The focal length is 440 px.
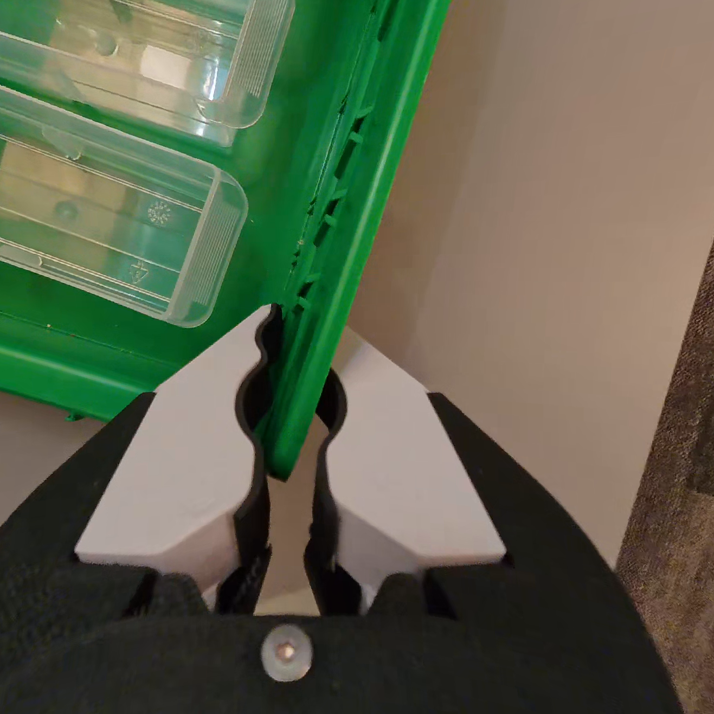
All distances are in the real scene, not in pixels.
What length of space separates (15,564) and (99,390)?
0.08m

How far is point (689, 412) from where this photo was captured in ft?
3.33

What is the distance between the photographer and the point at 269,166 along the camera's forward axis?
0.18 meters

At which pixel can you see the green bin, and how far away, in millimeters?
[340,281], 100 millimeters

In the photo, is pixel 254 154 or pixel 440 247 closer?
pixel 254 154

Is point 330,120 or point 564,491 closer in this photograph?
point 330,120

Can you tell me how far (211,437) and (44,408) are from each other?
140mm

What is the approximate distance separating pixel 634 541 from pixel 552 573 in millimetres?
1125

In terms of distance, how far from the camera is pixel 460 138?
0.668 ft

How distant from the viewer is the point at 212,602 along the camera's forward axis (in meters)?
0.07

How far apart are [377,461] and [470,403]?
134mm

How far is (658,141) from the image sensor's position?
222mm

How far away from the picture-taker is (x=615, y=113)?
0.22m

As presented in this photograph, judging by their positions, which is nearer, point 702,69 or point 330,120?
point 330,120

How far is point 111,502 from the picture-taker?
6.5cm

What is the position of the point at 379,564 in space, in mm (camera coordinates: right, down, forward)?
(3, 32, 70)

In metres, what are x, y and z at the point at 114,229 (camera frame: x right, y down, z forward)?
(-0.101, -0.053, 0.166)

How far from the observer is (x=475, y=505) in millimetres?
75

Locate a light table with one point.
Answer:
(560, 112)
